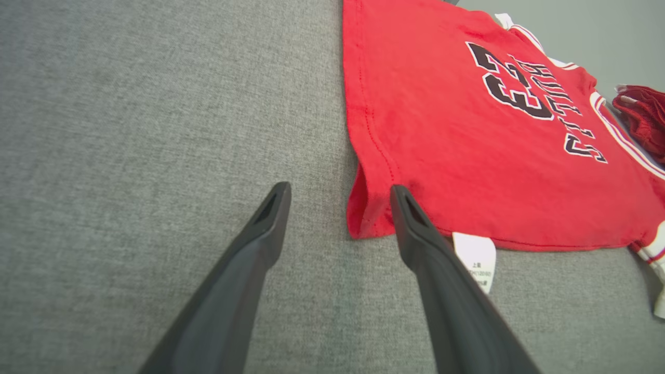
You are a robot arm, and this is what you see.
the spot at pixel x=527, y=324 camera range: 13.6 cm.
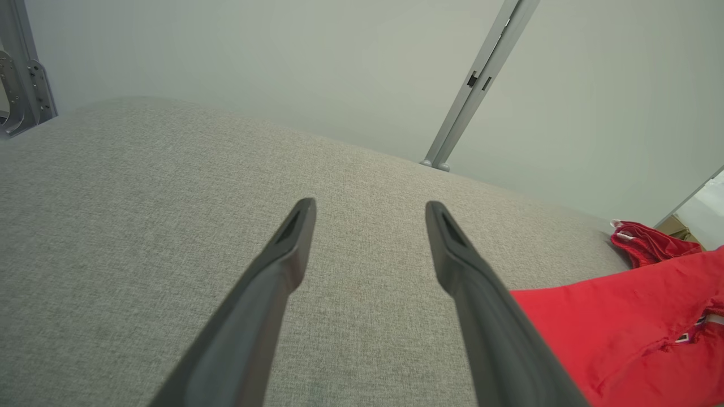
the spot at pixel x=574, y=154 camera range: 81.8 cm.
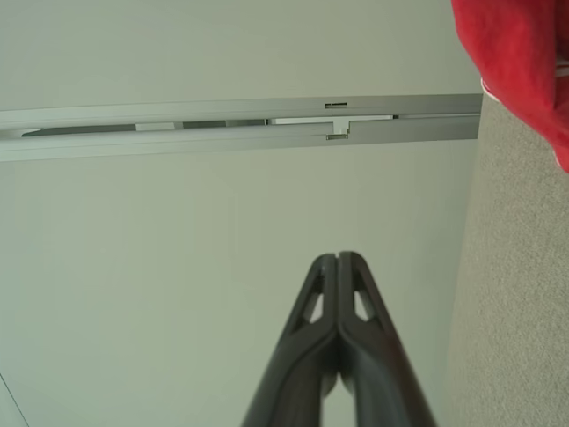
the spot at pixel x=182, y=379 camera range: 73.4 cm.
